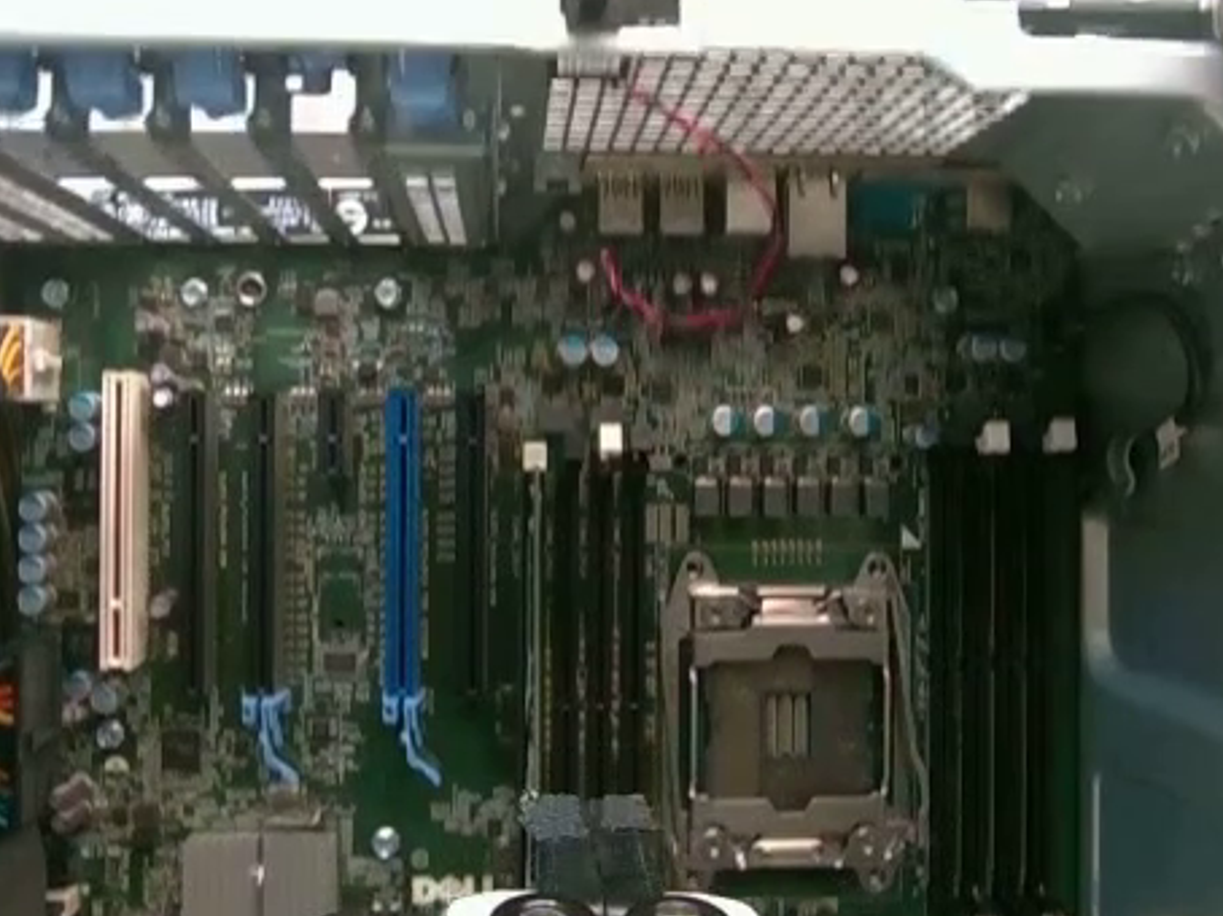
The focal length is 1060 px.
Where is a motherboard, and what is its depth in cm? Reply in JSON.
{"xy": [448, 577], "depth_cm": 32.5}
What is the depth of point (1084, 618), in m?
0.33
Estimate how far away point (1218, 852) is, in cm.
26.7
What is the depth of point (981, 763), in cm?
32.6
